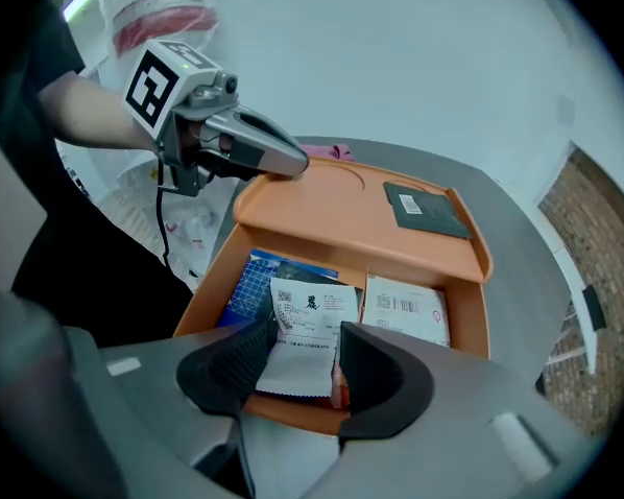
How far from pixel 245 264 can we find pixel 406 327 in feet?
0.563

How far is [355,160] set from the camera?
1.212 ft

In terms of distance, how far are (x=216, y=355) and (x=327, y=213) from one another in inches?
4.89

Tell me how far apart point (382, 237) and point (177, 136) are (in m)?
0.191

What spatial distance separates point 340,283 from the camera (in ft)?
0.513

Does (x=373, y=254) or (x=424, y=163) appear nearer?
(x=373, y=254)

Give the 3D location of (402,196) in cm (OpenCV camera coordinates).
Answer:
(10.1, -5.9, 15.7)

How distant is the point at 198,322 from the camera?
10.0 cm

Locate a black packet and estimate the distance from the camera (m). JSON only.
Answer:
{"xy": [424, 211], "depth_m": 0.140}

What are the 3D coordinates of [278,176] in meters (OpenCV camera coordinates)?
(-0.038, -0.082, 0.166)

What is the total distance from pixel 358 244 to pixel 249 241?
0.109m

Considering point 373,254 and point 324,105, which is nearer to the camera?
point 373,254

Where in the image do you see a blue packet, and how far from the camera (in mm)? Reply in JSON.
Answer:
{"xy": [246, 285], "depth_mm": 144}

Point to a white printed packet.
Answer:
(308, 325)

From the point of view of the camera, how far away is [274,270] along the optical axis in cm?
15.7

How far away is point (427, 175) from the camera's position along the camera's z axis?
36.4cm

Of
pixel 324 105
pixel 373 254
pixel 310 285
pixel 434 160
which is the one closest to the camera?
pixel 373 254

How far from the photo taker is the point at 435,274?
0.134 metres

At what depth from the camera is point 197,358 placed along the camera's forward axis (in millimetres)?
46

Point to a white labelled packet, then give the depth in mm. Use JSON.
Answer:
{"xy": [403, 306], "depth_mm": 141}

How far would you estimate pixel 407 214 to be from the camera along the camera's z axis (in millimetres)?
138
